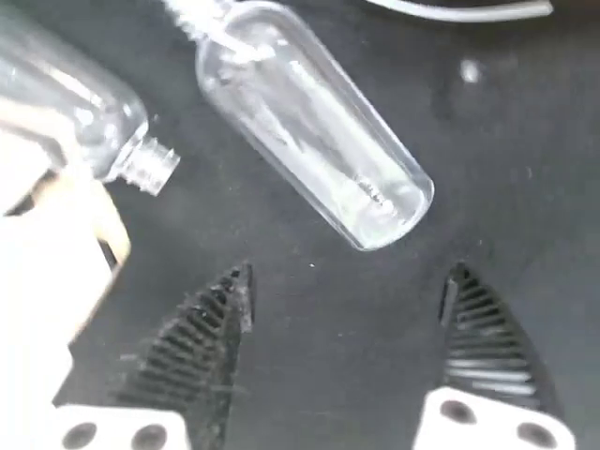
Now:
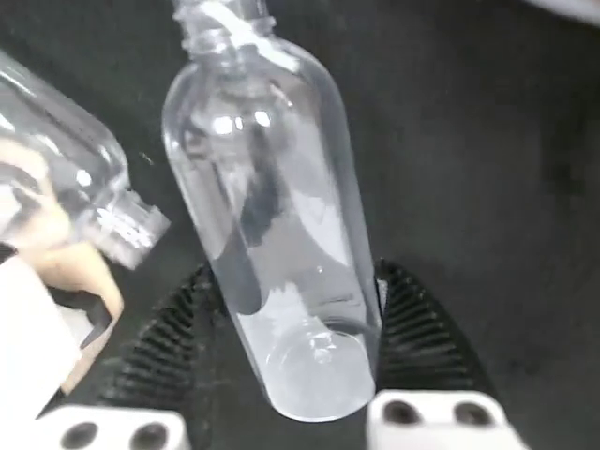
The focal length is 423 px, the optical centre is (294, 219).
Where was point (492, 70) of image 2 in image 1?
[400, 43]
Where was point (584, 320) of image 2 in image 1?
[476, 221]
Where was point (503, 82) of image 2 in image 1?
[408, 50]
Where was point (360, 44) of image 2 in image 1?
[313, 26]
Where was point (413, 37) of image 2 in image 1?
[348, 20]
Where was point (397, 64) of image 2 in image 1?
[338, 39]
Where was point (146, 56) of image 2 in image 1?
[158, 36]
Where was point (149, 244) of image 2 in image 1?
[164, 178]
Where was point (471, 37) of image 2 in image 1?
[385, 20]
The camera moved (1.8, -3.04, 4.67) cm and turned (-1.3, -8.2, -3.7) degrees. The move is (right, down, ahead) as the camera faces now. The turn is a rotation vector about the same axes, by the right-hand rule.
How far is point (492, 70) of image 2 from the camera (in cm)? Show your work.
Same point in image 1: (400, 43)
Lens distortion: small
Without the rotation = (400, 43) rotated by (1.3, 8.2, 3.7) degrees = (481, 32)
Parallax in y = 32 − 70 = -38 px
Pixels from centre = 32 − 219 = -187 px
Depth = (focal length × move down − pixels from centre × move ahead) ÷ parallax = (423 × (-3.04) − (-187) × 4.67) ÷ (-38) = (-1285.92 − (-873.29)) ÷ (-38) = -412.63 ÷ (-38) = 10.9 cm
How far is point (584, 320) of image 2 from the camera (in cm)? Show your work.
Same point in image 1: (476, 221)
Lens distortion: small
Without the rotation = (476, 221) rotated by (1.3, 8.2, 3.7) degrees = (553, 226)
Parallax in y = 226 − 320 = -94 px
Pixels from centre = 226 − 219 = 7 px
Depth = (focal length × move down − pixels from centre × move ahead) ÷ parallax = (423 × (-3.04) − 7 × 4.67) ÷ (-94) = (-1285.92 − 32.69) ÷ (-94) = -1318.61 ÷ (-94) = 14.0 cm
